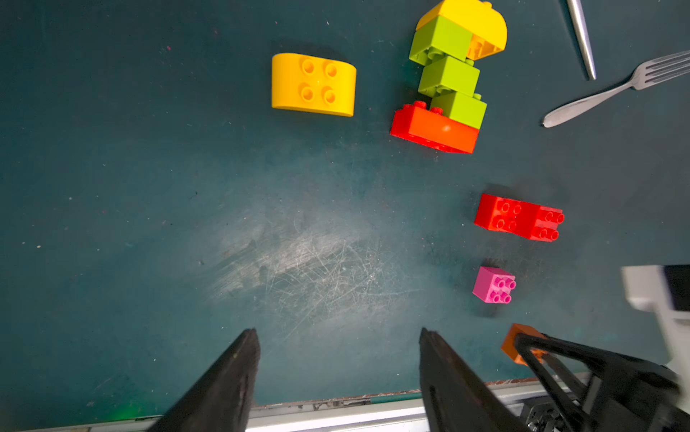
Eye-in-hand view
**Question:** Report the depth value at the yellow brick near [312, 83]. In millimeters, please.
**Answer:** 168

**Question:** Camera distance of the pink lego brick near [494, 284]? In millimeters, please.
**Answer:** 264

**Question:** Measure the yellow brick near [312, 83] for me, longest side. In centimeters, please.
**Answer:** 6.0

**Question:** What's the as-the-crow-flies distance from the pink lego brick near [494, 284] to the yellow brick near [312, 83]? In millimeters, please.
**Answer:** 263

